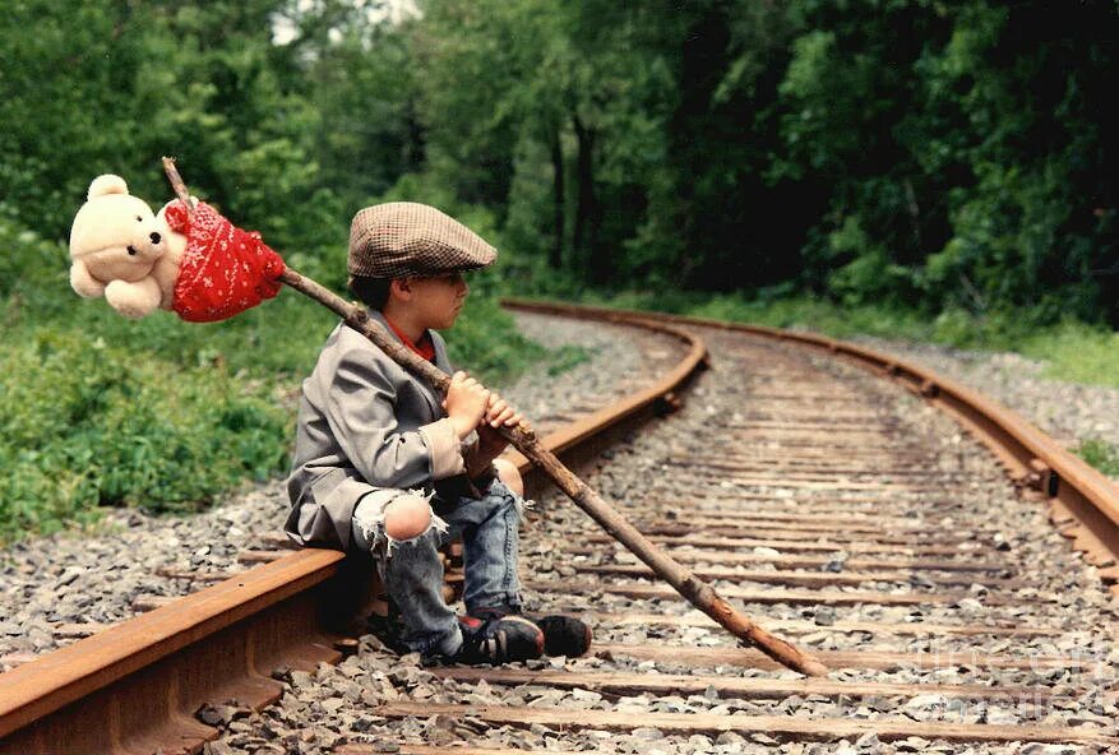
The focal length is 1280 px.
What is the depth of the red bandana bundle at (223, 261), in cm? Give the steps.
Edge pixels: (179, 266), (286, 266)
Actual span ≈ 26.3 cm
Span in pixels = 286 - 179 = 107 px
Distance from the camera = focal length * actual span / span in pixels = 1280 * 26.3 / 107 = 314.6 cm
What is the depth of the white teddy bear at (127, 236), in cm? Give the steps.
Edge pixels: (122, 178), (122, 314)
Actual span ≈ 31.7 cm
Span in pixels = 314 - 178 = 136 px
Distance from the camera = focal length * actual span / span in pixels = 1280 * 31.7 / 136 = 298.4 cm
